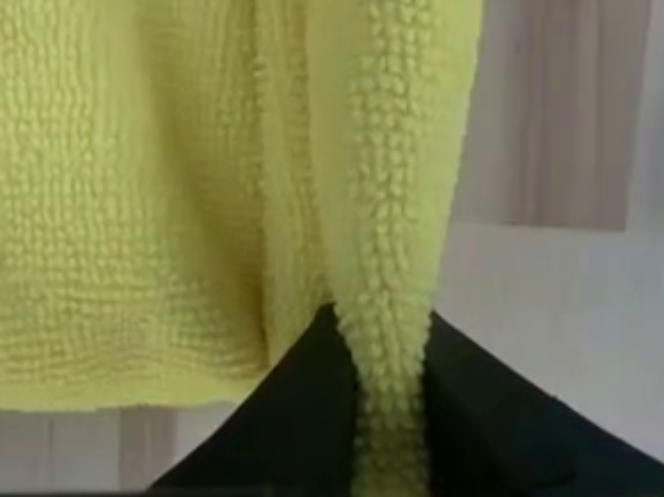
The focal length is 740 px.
Input: Please identify which of pixel [459, 276] and pixel [142, 110] is nearest the camera.
1) pixel [142, 110] 2) pixel [459, 276]
Output: 1
Input: How far apart are pixel [525, 131] and pixel [87, 10] in real space, point to point?
1) 8 cm 2) 11 cm
Output: 1
Input: Depth reading at pixel [525, 131]?
1) 13 cm 2) 9 cm
Output: 1
Input: Can you tell me whether pixel [233, 90] or pixel [619, 265] is closer to the camera?
1) pixel [619, 265] 2) pixel [233, 90]
Output: 2
Input: Can you tell how far pixel [87, 10] is from the camera?
1) 19 cm 2) 11 cm
Output: 2
Input: How far does pixel [373, 390] lie from the point of view of this shot?
1) 2 cm 2) 5 cm 3) 3 cm 4) 9 cm
Output: 4
